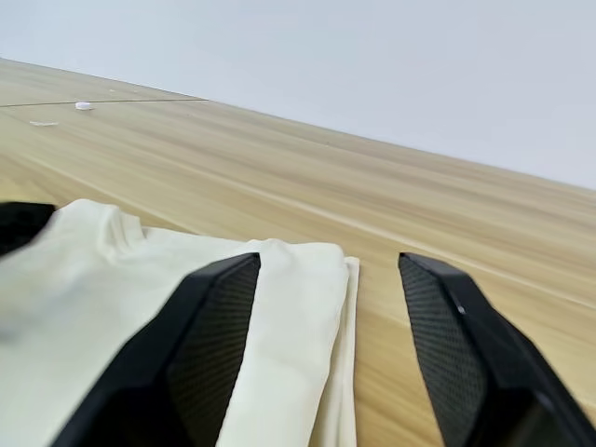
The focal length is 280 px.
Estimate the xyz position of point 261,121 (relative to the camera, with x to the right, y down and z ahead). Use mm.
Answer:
(-96, -268, 638)

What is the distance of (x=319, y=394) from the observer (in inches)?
6.04

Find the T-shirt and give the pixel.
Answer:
[290, 297]

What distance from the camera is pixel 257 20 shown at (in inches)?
22.67

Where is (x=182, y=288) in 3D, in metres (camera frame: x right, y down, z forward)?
(-0.029, 0.012, 0.068)

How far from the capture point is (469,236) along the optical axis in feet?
1.044

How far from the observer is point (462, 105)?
1.653ft

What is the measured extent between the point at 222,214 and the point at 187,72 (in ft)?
1.886

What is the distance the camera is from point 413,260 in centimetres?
8.9

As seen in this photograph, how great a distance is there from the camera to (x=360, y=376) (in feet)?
0.555

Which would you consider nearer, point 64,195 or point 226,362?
point 226,362

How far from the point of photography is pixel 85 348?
0.174 m

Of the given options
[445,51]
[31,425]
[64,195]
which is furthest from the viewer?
[445,51]

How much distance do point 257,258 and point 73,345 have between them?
159mm

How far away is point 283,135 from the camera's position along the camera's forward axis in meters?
0.564

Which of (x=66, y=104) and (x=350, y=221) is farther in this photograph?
(x=66, y=104)

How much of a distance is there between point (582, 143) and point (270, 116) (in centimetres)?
59.8

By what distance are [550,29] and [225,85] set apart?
24.50 inches
